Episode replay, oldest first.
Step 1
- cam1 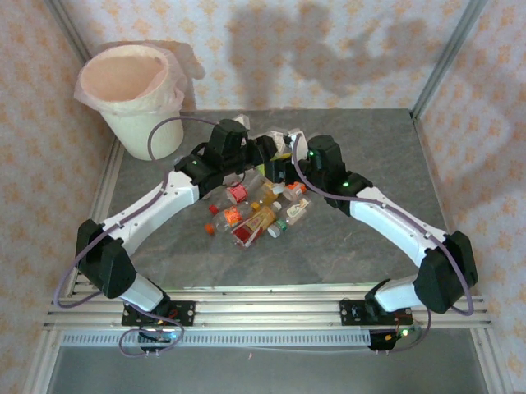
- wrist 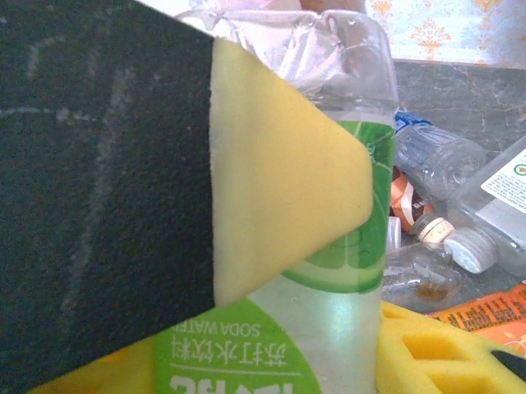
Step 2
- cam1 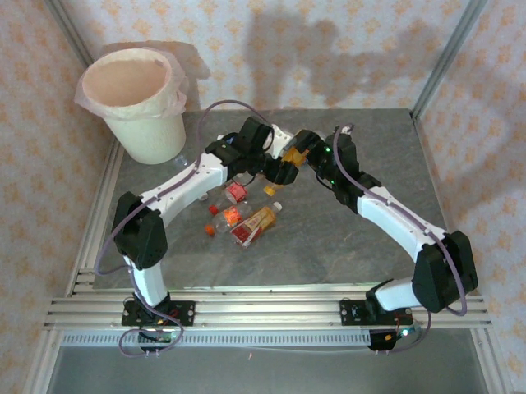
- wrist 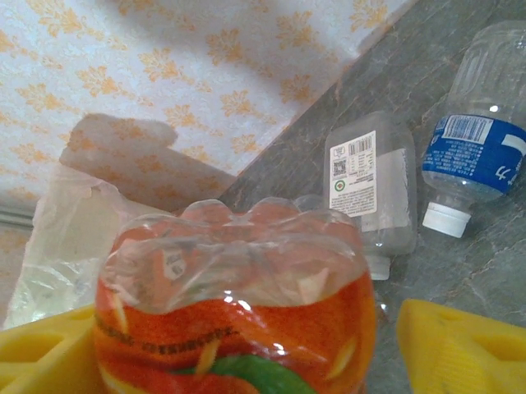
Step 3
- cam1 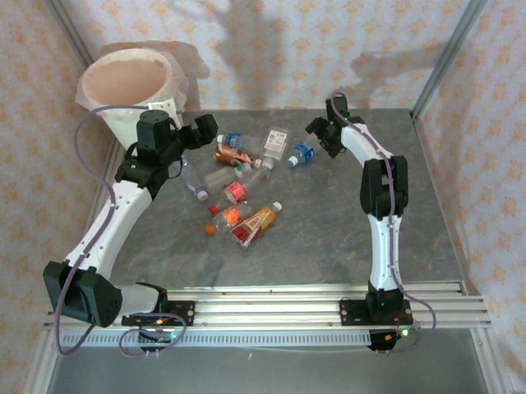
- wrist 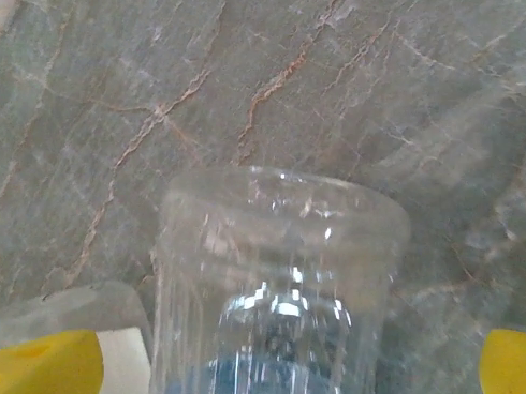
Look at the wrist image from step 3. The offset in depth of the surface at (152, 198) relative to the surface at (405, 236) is 5.7 centimeters.
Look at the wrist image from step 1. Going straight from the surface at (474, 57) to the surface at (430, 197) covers 26.7 centimeters.
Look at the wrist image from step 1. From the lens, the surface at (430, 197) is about 32.6 centimeters away.
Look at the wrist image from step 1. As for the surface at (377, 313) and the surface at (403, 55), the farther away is the surface at (403, 55).
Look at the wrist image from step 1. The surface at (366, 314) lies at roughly 6.1 centimeters from the camera.
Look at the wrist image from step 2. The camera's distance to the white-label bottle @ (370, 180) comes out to 30.7 centimeters.
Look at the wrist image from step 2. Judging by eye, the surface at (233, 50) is 42.8 centimeters from the camera.
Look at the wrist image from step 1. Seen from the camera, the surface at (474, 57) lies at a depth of 45.0 centimeters.
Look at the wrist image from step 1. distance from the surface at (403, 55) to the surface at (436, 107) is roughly 13.8 centimeters
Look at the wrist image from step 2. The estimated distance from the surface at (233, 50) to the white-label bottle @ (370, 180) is 26.0 centimeters.
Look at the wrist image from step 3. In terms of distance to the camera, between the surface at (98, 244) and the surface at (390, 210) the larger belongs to the surface at (98, 244).
